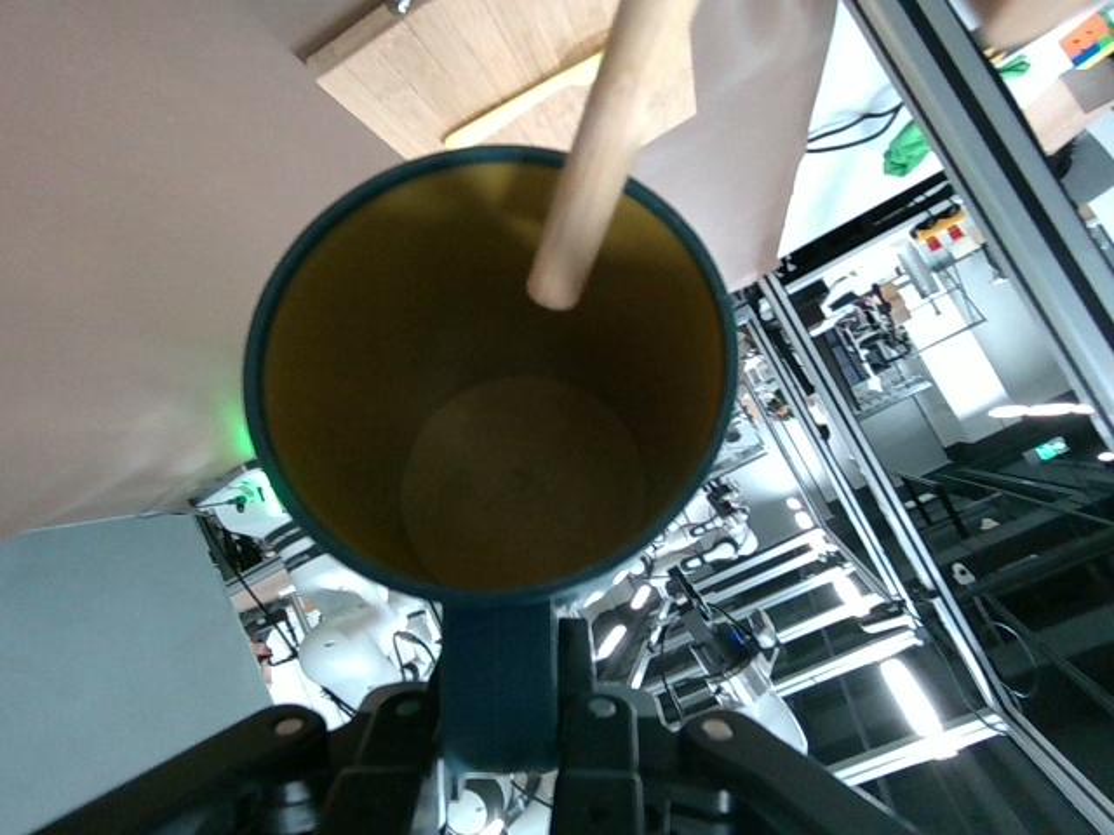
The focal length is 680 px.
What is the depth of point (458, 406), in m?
0.18
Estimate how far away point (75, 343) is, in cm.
56.1
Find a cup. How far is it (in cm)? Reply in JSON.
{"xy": [484, 447], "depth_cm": 18.3}
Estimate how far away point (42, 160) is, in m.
0.38
